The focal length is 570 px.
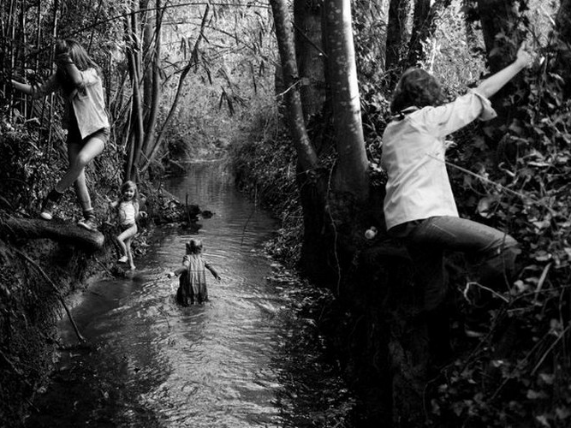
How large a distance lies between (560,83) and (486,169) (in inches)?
28.4

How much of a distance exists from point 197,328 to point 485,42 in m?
4.61

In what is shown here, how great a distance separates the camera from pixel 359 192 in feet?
16.8

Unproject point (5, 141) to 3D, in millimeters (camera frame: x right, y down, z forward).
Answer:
(-2633, -680, 5362)

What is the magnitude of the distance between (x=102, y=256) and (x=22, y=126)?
3438 mm

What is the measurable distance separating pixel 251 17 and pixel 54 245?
7125mm

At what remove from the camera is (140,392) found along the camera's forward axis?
5362 millimetres

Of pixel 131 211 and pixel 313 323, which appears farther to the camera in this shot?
pixel 131 211

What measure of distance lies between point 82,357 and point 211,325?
5.33ft

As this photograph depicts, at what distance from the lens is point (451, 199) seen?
3.61 m

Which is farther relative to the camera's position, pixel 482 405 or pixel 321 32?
pixel 321 32

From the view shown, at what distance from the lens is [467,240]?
3.43 metres

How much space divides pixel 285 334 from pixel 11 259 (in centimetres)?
314

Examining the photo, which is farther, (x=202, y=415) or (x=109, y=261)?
(x=109, y=261)

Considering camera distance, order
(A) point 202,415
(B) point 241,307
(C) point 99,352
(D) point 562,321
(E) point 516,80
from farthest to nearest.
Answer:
(B) point 241,307 → (C) point 99,352 → (A) point 202,415 → (E) point 516,80 → (D) point 562,321

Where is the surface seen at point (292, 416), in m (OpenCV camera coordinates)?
(0.06, 1.75, 4.97)

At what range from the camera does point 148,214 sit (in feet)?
43.2

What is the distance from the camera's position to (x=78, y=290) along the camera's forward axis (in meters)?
7.82

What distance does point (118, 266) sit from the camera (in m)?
9.30

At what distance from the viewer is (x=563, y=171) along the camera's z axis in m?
3.38

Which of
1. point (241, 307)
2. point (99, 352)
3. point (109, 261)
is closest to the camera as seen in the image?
point (99, 352)

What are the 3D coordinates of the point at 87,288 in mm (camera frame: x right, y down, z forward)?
(-2816, 1067, 8136)

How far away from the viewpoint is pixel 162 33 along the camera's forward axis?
13.7 metres
